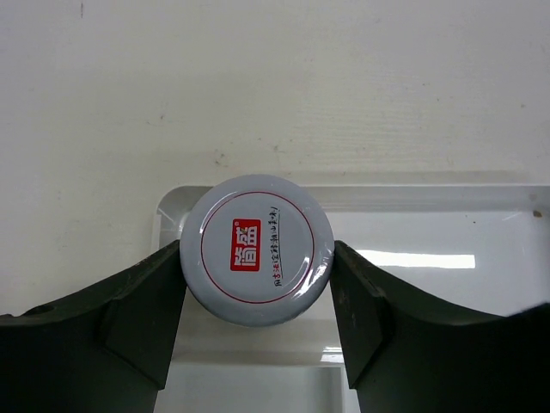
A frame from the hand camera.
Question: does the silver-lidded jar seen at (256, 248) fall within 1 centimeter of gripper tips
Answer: no

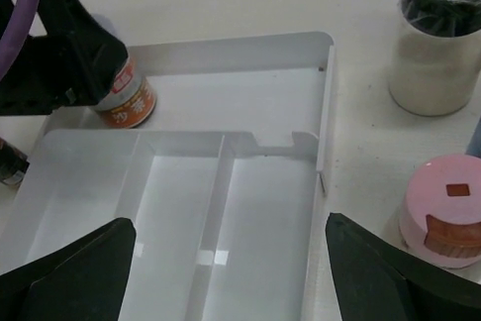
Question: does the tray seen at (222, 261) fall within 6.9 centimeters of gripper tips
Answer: no

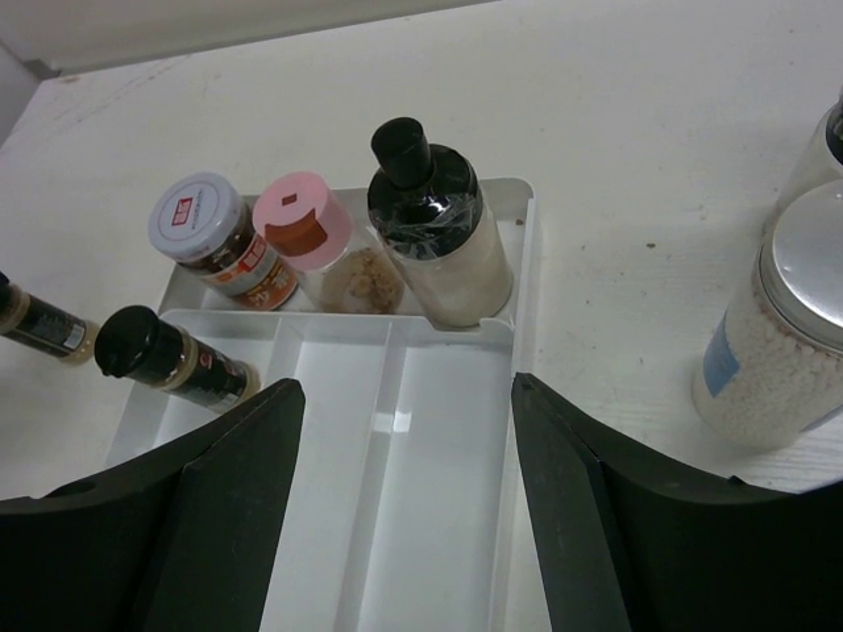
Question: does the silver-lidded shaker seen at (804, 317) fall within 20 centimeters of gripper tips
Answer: yes

